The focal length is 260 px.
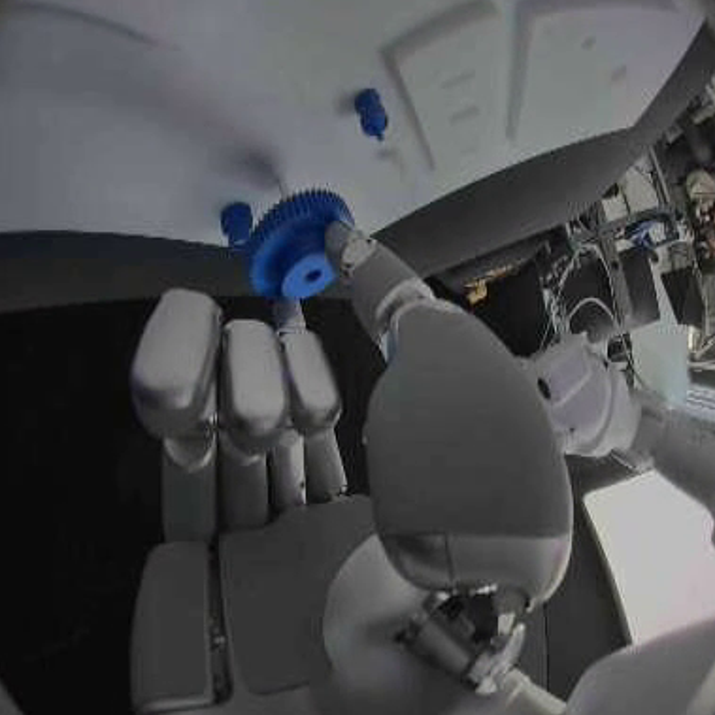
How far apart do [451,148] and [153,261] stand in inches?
9.36

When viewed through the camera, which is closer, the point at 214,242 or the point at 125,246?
the point at 125,246

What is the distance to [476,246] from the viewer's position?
1.628 feet

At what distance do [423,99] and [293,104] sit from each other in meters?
0.064

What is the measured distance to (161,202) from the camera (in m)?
0.107

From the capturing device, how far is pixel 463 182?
206 mm

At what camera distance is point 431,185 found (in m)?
0.202

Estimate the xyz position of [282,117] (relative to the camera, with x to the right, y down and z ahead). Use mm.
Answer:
(-35, -91, 96)

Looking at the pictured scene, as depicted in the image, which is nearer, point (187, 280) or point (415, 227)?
point (187, 280)

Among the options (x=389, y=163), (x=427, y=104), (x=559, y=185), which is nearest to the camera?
(x=427, y=104)

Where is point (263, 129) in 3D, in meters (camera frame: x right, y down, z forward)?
(-0.045, -0.088, 0.098)

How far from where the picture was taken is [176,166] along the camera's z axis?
0.301 feet

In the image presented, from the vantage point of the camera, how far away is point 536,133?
0.465 ft

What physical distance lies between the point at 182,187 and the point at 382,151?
123mm

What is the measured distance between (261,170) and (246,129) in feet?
0.101

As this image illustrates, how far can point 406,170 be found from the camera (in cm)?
17.2

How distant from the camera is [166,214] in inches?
4.61

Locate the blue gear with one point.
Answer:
(297, 242)
